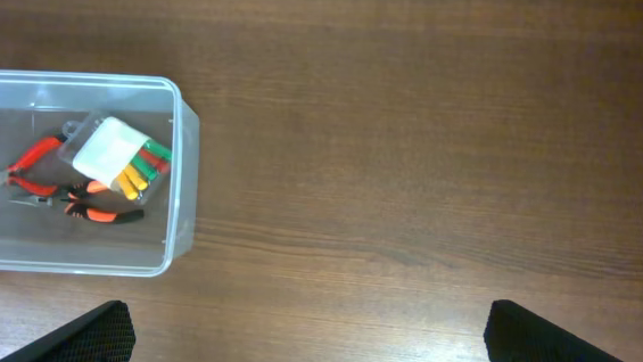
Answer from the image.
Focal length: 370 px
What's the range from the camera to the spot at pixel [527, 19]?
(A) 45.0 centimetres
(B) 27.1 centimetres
(A)
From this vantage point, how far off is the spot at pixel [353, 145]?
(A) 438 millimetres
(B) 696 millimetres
(A)
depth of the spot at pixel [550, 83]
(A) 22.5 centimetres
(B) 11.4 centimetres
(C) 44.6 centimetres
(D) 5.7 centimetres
(C)
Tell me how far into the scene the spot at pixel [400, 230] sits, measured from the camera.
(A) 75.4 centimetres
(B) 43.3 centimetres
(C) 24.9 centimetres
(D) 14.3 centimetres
(B)
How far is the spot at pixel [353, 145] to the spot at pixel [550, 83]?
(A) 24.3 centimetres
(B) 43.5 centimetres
(A)
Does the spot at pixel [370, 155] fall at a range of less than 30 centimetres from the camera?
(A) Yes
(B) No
(B)
